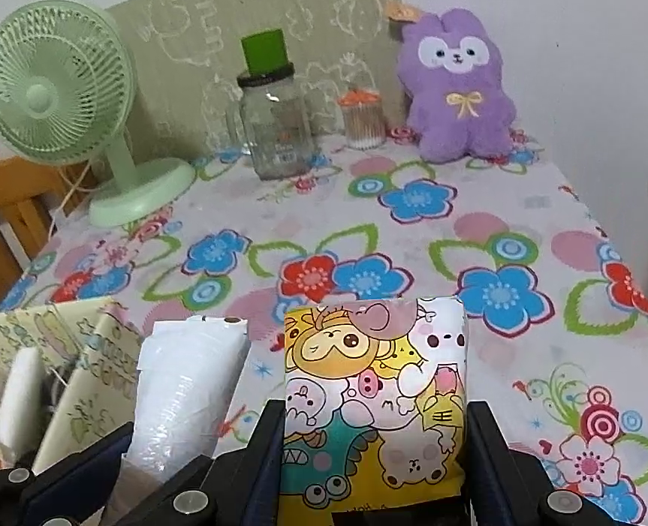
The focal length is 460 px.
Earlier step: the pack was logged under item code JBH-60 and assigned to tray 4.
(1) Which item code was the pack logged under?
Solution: The pack was logged under item code JBH-60.
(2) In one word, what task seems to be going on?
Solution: Grasping
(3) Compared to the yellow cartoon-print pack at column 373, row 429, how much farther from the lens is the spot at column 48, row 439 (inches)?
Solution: Roughly 3 in.
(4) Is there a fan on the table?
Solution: Yes, a light green one.
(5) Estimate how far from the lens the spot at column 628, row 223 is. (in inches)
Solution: Estimated at 29 in.
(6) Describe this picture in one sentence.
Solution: A gripper holds a cartoon-print pack over a table with a floral cloth, with a green fan, a glass jar, a purple plush toy and other items around it.
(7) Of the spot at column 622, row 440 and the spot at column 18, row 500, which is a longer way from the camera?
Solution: Looks like the spot at column 622, row 440.
